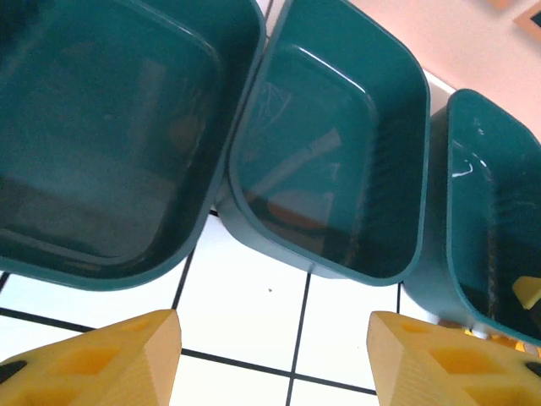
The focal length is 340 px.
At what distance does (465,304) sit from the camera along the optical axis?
276 millimetres

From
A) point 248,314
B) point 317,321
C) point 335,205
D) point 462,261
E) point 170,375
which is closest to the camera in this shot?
point 170,375

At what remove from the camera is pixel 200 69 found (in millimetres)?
289

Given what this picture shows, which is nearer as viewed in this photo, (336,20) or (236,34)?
(236,34)

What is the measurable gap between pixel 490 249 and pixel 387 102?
0.21 m

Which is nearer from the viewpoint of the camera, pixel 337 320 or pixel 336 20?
pixel 337 320

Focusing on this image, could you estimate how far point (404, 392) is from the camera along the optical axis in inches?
2.82

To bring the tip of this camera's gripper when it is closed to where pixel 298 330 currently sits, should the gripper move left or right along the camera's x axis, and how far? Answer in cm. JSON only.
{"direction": "right", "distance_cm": 2.2}

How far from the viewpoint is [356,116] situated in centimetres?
35.7

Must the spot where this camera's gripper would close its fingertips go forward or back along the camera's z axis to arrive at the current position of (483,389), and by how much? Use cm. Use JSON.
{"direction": "back", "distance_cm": 3.6}

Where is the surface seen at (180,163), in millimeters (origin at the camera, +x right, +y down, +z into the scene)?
(-68, -32, 258)

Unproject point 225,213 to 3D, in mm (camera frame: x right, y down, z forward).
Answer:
(-31, 6, 237)

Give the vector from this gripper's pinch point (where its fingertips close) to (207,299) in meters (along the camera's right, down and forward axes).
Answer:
(-0.046, 0.033, 0.146)

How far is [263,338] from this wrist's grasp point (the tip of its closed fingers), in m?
0.17

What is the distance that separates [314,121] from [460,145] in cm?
20.5

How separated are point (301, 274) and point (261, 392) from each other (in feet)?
0.30

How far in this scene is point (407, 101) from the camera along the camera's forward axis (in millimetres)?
343

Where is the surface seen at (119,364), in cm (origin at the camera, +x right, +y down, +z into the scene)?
(-2.8, 3.0, 6.3)

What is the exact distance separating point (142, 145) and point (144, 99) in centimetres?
3.9

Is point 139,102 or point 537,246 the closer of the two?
point 139,102

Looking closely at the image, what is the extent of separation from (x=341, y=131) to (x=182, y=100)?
0.526 ft

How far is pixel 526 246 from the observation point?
34.8 cm

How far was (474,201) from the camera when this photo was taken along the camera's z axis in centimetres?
40.1

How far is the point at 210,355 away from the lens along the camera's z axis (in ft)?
0.75

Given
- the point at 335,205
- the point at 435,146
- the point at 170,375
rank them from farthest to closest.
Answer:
the point at 435,146 > the point at 335,205 > the point at 170,375

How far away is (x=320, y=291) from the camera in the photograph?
28.1cm

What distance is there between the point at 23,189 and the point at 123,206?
0.196ft
